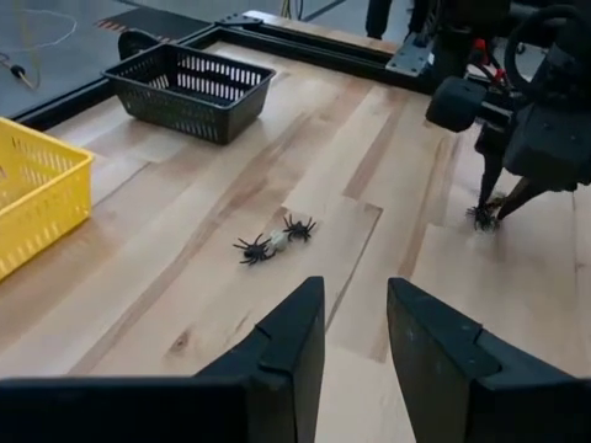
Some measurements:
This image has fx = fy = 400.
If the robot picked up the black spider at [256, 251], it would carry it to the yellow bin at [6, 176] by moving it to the left in the frame.
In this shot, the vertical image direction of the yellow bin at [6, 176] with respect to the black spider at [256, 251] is up.
